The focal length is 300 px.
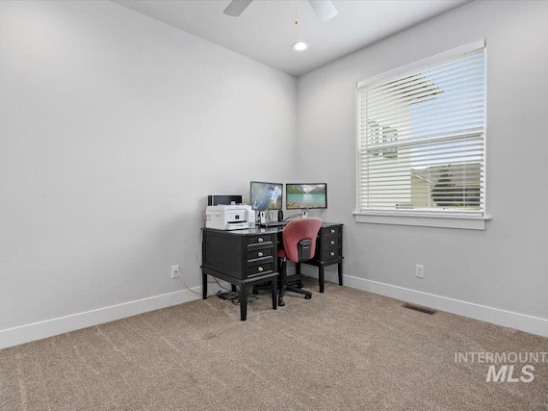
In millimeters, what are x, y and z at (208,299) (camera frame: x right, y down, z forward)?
(-691, 991, 3162)

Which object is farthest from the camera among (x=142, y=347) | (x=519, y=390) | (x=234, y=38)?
(x=234, y=38)

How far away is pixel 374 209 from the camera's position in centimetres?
349

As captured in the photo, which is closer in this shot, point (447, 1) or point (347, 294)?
point (447, 1)

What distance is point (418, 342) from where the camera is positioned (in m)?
2.26

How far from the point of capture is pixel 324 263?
3408 mm

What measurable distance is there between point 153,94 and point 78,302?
6.42 ft

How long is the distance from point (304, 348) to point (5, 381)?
1.84 m

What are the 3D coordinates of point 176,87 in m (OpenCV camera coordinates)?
(-0.98, -1.19, 3.02)

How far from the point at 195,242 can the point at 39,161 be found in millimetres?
1525

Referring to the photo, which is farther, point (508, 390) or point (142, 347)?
point (142, 347)

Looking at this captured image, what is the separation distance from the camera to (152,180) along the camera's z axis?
2.86m

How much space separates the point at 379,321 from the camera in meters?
2.62

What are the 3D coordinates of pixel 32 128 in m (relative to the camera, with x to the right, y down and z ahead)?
(-1.82, -0.58, 2.22)

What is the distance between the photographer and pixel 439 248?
9.62ft

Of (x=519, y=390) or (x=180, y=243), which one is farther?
(x=180, y=243)

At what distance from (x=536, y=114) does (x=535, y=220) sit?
2.70 ft

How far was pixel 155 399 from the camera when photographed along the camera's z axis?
5.22ft

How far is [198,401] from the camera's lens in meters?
1.58

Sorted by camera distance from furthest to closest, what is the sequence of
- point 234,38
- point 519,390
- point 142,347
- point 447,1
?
point 234,38, point 447,1, point 142,347, point 519,390

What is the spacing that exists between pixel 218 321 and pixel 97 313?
1021mm

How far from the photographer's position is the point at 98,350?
2.09 meters

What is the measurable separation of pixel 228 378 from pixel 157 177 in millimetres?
1912
